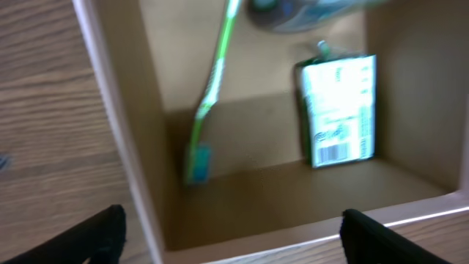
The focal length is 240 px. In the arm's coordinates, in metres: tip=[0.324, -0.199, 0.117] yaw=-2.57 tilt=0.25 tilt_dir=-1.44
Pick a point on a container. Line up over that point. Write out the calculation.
Container: at (269, 205)
Going straight down, the gripper lands at: (219, 138)
Offset right in the image ~ 0.033 m
Offset up in the image ~ -0.034 m
Image right, in the arm's axes = (cos(yaw), sin(yaw)) = (cos(-2.57), sin(-2.57)) = (-0.841, -0.541)
Image up, in the arm's axes = (-sin(yaw), cos(yaw)) = (0.541, -0.841)
Move = offset right * image right + offset up * image up = 0.033 * (-0.841, -0.541) + (-0.034) * (0.541, -0.841) = (-0.046, 0.011) m
Goal = tip + move = (0.324, -0.199) + (-0.046, 0.011) = (0.278, -0.188) m
Length of the move = sqrt((-0.046)**2 + 0.011**2) = 0.047 m
Lined up already (within 0.02 m)? 0.047 >= 0.02, so no
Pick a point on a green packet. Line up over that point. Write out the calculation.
Green packet: at (335, 81)
Going straight down, the gripper lands at: (219, 138)
Offset right in the image ~ 0.091 m
Offset up in the image ~ 0.052 m
Image right, in the arm's axes = (cos(yaw), sin(yaw)) = (cos(-2.57), sin(-2.57)) = (-0.841, -0.541)
Image up, in the arm's axes = (-sin(yaw), cos(yaw)) = (0.541, -0.841)
Move = offset right * image right + offset up * image up = 0.091 * (-0.841, -0.541) + 0.052 * (0.541, -0.841) = (-0.048, -0.093) m
Goal = tip + move = (0.324, -0.199) + (-0.048, -0.093) = (0.276, -0.292) m
Length of the move = sqrt((-0.048)**2 + (-0.093)**2) = 0.105 m
Lined up already (within 0.02 m)? 0.105 >= 0.02, so no
